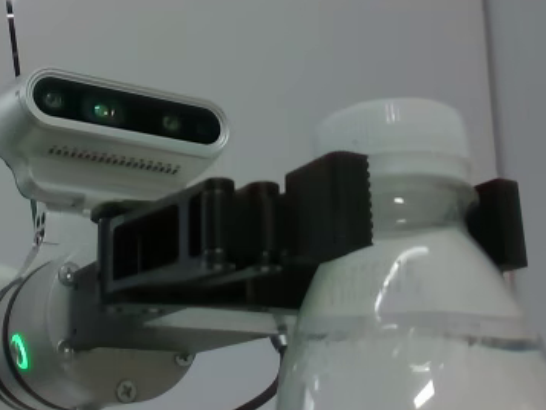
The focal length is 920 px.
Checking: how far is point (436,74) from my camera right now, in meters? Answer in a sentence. Point (436,74) sits 0.816 m from the camera.
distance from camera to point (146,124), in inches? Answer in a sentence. Point (146,124) is at a depth of 12.3 in.
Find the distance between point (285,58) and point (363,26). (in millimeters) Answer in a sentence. The straight-line distance between point (285,58) and point (363,26) is 75 mm.
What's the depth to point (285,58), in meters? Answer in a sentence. Point (285,58) lies at roughly 0.776 m from the camera.
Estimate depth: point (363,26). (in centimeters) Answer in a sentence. The range from the camera to point (363,26) is 79.5 cm.
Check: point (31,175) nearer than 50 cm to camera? Yes
